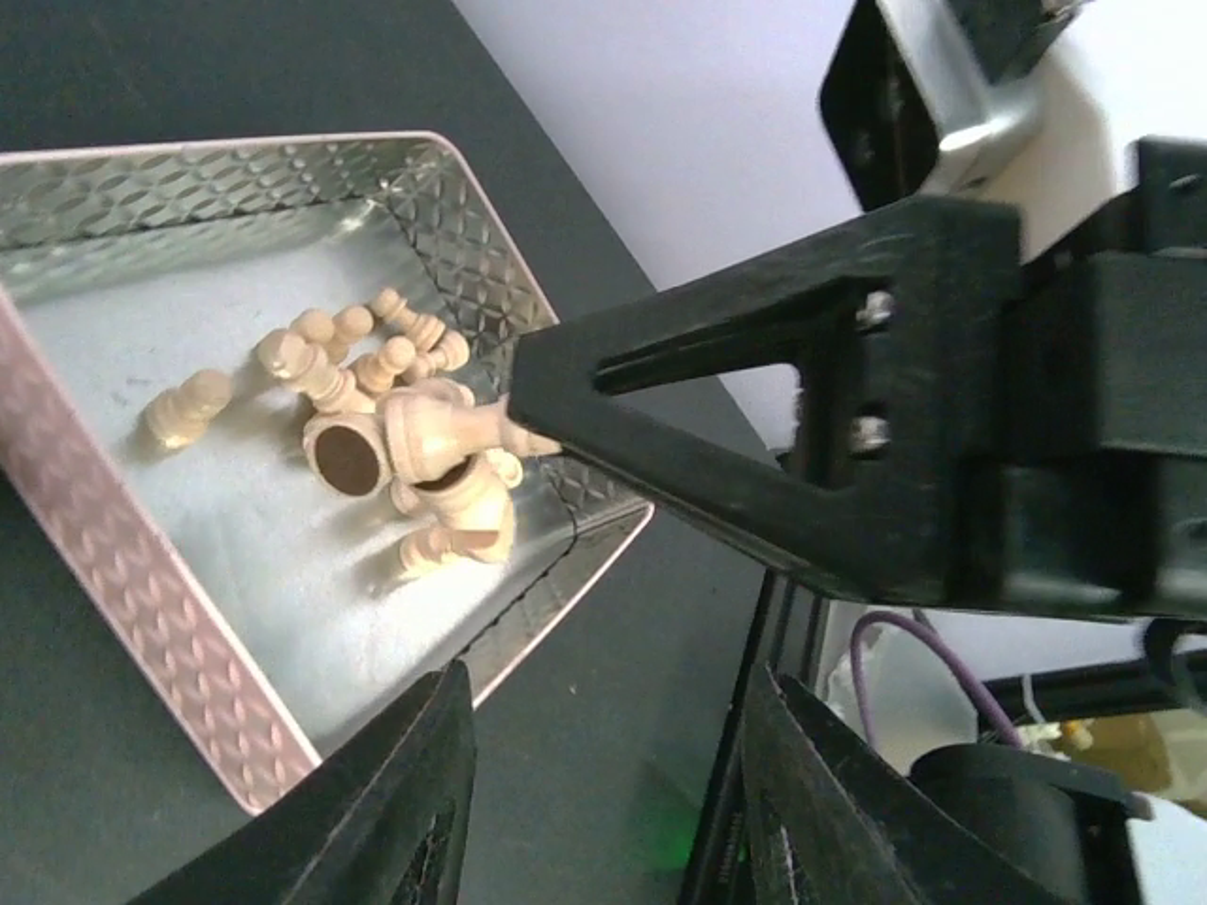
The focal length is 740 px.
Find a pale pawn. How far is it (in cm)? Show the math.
Pixel: (178, 415)
Opposite edges: (173, 388), (208, 423)
Size in the image = sqrt((208 - 173)**2 + (423 - 388)**2) = 49 px
True size ~ 1.3 cm
Depth = focal length * true size / size in the image = 740 * 1.3 / 49 = 19.6 cm
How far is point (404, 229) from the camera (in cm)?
30.9
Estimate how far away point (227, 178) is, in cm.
22.5
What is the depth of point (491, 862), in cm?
24.6
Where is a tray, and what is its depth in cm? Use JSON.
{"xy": [246, 583], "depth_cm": 21.3}
